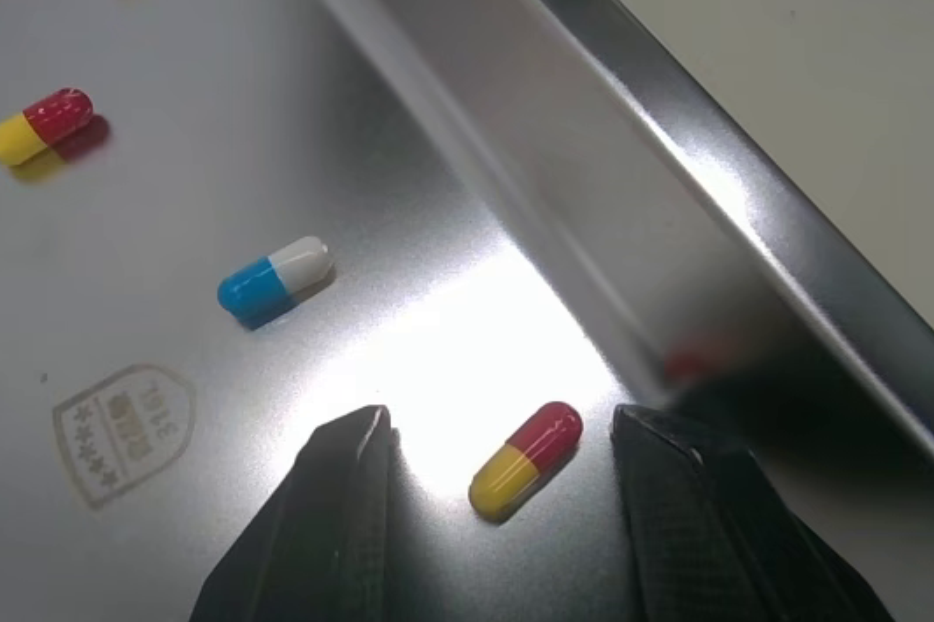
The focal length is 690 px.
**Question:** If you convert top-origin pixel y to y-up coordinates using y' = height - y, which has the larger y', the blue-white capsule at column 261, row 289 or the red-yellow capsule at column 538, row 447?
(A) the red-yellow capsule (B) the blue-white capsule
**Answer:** B

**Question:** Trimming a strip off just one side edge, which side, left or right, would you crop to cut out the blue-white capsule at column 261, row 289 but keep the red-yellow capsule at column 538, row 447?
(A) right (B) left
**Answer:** B

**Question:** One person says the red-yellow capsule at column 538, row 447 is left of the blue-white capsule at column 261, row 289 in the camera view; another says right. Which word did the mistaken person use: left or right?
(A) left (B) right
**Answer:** A

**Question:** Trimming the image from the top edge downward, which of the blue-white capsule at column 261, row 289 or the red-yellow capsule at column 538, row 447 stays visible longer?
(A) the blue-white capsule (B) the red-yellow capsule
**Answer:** B

